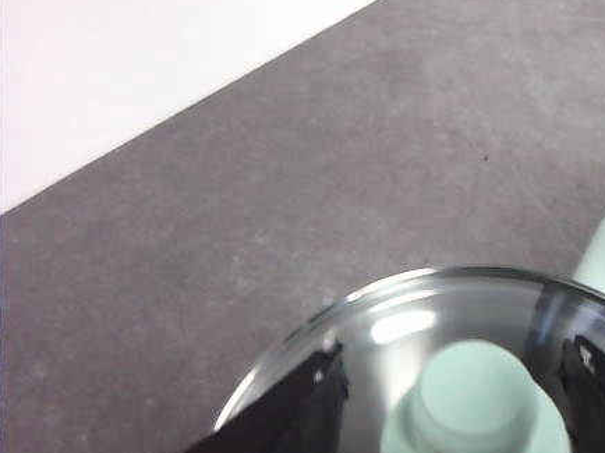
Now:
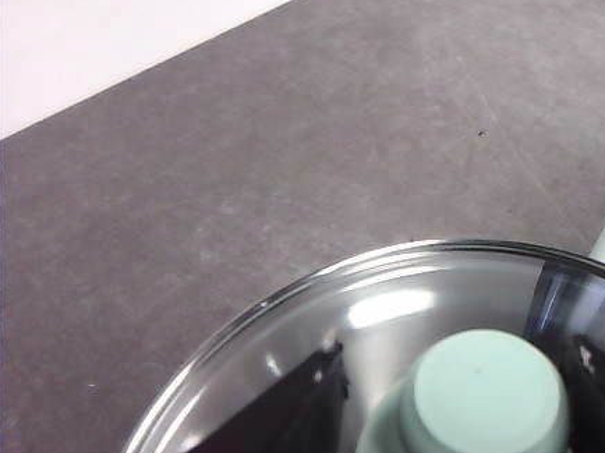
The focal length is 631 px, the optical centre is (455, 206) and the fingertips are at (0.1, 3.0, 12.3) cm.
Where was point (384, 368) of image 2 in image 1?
[404, 374]
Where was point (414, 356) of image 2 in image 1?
[423, 363]
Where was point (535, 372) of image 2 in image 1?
[511, 371]
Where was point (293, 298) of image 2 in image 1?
[325, 322]
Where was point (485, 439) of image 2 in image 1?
[475, 421]
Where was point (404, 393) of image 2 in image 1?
[414, 391]
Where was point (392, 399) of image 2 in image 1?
[406, 396]
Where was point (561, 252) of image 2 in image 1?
[541, 275]
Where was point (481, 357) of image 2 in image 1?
[470, 361]
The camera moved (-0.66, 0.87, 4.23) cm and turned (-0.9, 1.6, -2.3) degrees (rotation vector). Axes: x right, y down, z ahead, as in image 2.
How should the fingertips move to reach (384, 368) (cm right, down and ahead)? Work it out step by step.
In image 1: (404, 374)
Lens distortion: small
With the camera's turn undone = (404, 374) rotated by (0.9, -1.6, 2.3) degrees = (380, 361)
Shift in y = 361 − 368 = -7 px, too small to triangulate
Estimated depth ≈ 17.9 cm
Right of the camera = (x − centre x) × depth ÷ focal length = (384 − 455) × 17.9 ÷ 631 = -2.0 cm
Down from the camera = (y − centre y) × depth ÷ focal length = (368 − 206) × 17.9 ÷ 631 = 4.6 cm
From the fingertips = (right, down, depth) − fingertips = (-2.0, 4.6, 17.9) − (0.1, 3.0, 12.3) = (-2.1, 1.6, 5.6) cm
Would closing now pinch that exact spot? no
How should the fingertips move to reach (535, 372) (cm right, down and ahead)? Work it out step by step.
In image 1: (511, 371)
Lens distortion: small
With the camera's turn undone = (511, 371) rotated by (0.9, -1.6, 2.3) degrees = (487, 362)
Shift in x = 487 − 535 = -48 px
Pixels from centre = 487 − 455 = 32 px
Depth = (focal length × move right − pixels from centre × move ahead) ÷ shift = (631 × (-0.66) − 32 × 4.23) ÷ (-48) = (-416.46 − 135.36) ÷ (-48) = -551.82 ÷ (-48) = 11.5 cm
Right of the camera = (x − centre x) × depth ÷ focal length = (535 − 455) × 11.5 ÷ 631 = 1.5 cm
Down from the camera = (y − centre y) × depth ÷ focal length = (372 − 206) × 11.5 ÷ 631 = 3.0 cm
From the fingertips = (right, down, depth) − fingertips = (1.5, 3.0, 11.5) − (0.1, 3.0, 12.3) = (1.4, 0.0, -0.8) cm
Would closing now pinch that exact spot? yes
